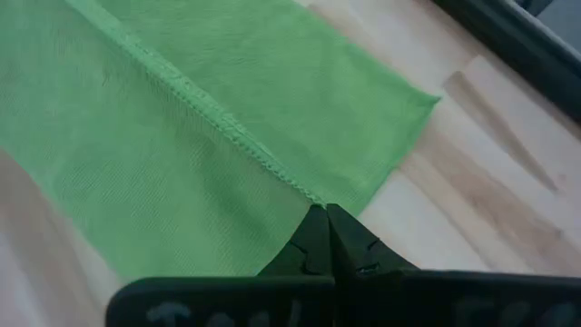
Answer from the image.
Next: point (442, 208) or point (113, 96), which is closer to the camera? Answer: Looks like point (442, 208).
In the actual world, point (208, 194) is how far from point (251, 133)? Answer: Close to 0.053 meters.
Which one is more in the foreground, point (311, 271) or point (466, 106)? Answer: The closer one is point (311, 271).
Point (208, 194) is how far from the camera? Answer: The depth is 0.202 meters.
please estimate depth for point (222, 64) Answer: I'd estimate 0.227 meters.
In three-dimensional space, how far apart are point (222, 64) and point (442, 208)? Answer: I get 0.188 meters.
